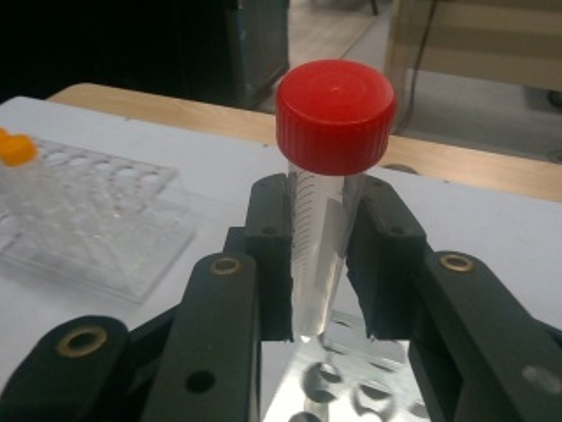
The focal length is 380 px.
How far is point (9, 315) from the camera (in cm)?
28.4
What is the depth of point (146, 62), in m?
1.333
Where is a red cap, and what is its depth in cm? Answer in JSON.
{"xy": [334, 94], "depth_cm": 6.3}
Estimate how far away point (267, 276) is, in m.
0.078
